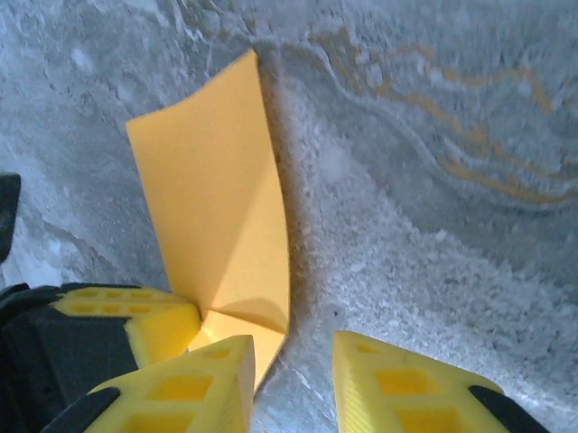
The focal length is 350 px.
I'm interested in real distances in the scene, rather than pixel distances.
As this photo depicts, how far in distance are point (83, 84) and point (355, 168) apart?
0.683 feet

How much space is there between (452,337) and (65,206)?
12.17 inches

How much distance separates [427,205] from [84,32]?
230 millimetres

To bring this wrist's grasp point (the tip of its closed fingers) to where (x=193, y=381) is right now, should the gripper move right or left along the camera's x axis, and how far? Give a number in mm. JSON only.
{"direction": "left", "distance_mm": 21}

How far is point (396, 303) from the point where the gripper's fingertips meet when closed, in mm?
36

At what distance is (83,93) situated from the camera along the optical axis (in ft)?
0.757

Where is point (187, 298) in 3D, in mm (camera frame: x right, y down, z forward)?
(-55, 43, 187)

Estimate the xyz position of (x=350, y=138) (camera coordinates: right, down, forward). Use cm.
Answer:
(1.9, -2.4, 10.9)

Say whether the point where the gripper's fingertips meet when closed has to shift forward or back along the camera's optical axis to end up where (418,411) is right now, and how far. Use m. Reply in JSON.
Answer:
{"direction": "back", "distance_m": 0.035}

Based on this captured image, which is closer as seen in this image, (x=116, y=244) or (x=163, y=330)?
(x=163, y=330)

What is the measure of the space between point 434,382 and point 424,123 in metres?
0.063

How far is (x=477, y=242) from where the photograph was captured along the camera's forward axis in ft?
0.296

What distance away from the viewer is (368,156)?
106 mm

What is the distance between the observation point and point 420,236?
10.0 centimetres

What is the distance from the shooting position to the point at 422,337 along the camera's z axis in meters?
0.105

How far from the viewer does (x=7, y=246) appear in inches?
6.62

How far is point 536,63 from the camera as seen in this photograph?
0.249 ft

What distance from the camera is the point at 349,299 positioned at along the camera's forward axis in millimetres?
120

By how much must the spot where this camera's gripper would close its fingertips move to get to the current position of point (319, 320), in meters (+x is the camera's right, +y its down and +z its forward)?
(0.010, 0.003, 0.038)

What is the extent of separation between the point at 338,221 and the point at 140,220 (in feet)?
0.460

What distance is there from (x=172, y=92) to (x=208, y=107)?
0.094ft

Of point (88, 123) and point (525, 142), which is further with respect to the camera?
point (88, 123)

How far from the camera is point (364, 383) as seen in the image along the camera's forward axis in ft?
0.212

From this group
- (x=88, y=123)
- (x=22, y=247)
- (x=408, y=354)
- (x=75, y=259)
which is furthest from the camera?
(x=22, y=247)

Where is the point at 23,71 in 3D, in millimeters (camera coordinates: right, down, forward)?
(-231, -126, 303)

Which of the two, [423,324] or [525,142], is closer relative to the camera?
[525,142]

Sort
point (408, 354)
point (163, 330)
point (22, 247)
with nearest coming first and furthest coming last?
point (408, 354), point (163, 330), point (22, 247)
